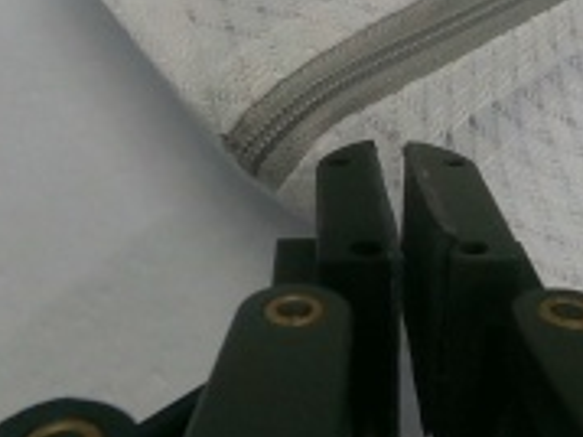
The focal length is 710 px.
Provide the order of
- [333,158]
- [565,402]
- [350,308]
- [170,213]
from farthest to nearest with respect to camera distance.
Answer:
[170,213], [333,158], [350,308], [565,402]

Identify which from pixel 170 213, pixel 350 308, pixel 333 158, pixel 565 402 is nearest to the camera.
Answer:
pixel 565 402

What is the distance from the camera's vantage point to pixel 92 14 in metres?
0.14

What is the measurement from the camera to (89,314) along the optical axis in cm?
11.9

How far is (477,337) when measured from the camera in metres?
0.08

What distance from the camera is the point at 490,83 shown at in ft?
0.41

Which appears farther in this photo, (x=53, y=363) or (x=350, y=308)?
(x=53, y=363)

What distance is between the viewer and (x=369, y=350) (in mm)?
82

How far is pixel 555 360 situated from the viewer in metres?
0.07

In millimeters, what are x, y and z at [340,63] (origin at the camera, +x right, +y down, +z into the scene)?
(9, -26, 120)

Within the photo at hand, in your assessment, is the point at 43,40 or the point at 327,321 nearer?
the point at 327,321

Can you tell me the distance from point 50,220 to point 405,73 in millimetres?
66

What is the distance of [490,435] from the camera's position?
8.3cm

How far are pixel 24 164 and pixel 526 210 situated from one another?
0.09 meters

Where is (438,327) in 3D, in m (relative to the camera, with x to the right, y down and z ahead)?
(0.017, 0.013, 0.082)

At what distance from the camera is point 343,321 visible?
72 mm

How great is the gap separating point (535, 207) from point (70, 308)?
0.264 ft

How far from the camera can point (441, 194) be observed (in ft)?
0.30

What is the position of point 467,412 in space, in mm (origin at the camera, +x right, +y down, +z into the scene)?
(21, 23, 82)

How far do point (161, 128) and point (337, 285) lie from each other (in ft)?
0.21

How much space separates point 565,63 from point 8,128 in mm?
105

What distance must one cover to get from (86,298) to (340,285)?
57 mm

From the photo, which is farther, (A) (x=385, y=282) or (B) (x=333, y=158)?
(B) (x=333, y=158)
